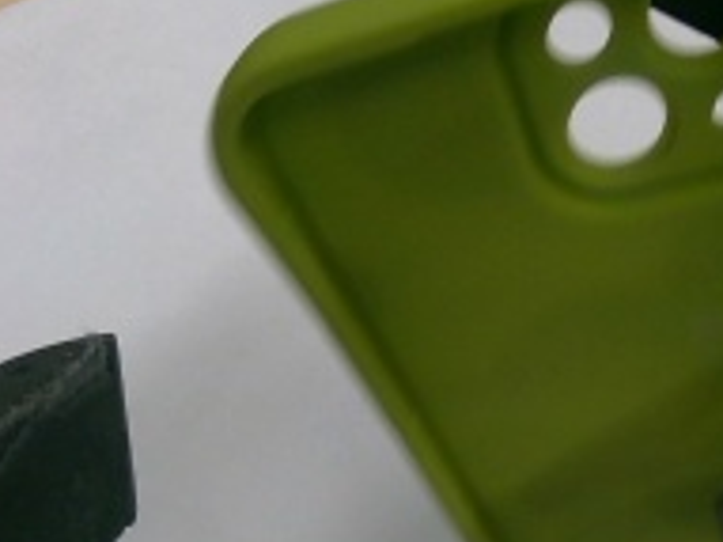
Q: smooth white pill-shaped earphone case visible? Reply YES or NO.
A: NO
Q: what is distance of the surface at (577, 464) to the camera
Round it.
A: 0.15 metres
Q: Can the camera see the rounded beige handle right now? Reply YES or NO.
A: NO
